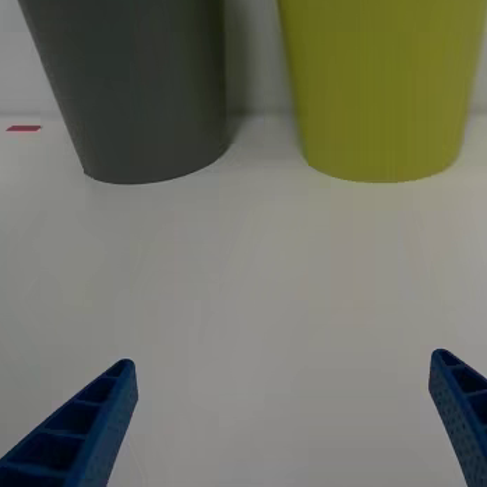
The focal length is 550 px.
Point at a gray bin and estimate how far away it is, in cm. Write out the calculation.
Location: (131, 38)
Opposite edges: (40, 57), (224, 42)
Size in pixels = sqrt((224 - 40)^2 + (57 - 42)^2) = 185 px
True size ≈ 16.6 cm
Depth = focal length * true size / size in pixels = 550 * 16.6 / 185 = 49.4 cm
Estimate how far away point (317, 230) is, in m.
0.438
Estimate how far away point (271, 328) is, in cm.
34.4
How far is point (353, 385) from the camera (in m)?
0.300
